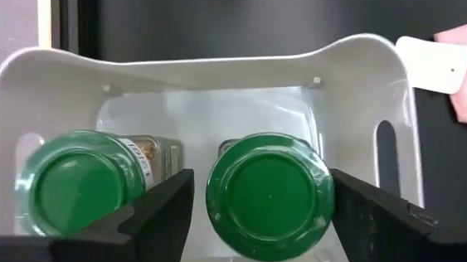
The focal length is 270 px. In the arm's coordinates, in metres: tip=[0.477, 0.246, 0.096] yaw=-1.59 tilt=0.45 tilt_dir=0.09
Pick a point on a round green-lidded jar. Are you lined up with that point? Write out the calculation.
Round green-lidded jar: at (269, 186)
Spot straight below the gripper: (261, 179)
Gap right in the picture ≈ 0.003 m
Gap up in the picture ≈ -0.001 m
Picture right, in the arm's axes = (cos(yaw), sin(yaw)) = (cos(-1.59), sin(-1.59)) = (-0.019, -1.000)
Picture up, in the arm's axes = (-sin(yaw), cos(yaw)) = (1.000, -0.019)
Move = gap right × picture right + gap up × picture up = 0.003 × (-0.019, -1.000) + (-0.001) × (1.000, -0.019) = (-0.001, -0.003) m
New position = tip + move = (0.477, 0.246) + (-0.001, -0.003) = (0.476, 0.243) m
Distance to move = √((-0.001)² + (-0.003)²) = 0.003 m
Lined up (within 0.02 m)? 0.003 < 0.02, so yes
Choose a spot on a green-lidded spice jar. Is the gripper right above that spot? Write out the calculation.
Green-lidded spice jar: at (93, 168)
Spot straight below the gripper: (261, 179)
Gap right in the picture ≈ -0.057 m
Gap up in the picture ≈ 0.005 m
Picture right, in the arm's axes = (cos(yaw), sin(yaw)) = (cos(-1.59), sin(-1.59)) = (-0.019, -1.000)
Picture up, in the arm's axes = (-sin(yaw), cos(yaw)) = (1.000, -0.019)
Move = gap right × picture right + gap up × picture up = -0.057 × (-0.019, -1.000) + 0.005 × (1.000, -0.019) = (0.006, 0.057) m
New position = tip + move = (0.477, 0.246) + (0.006, 0.057) = (0.483, 0.303) m
Distance to move = √(0.006² + 0.057²) = 0.057 m
Lined up (within 0.02 m)? 0.057 ≥ 0.02, so no
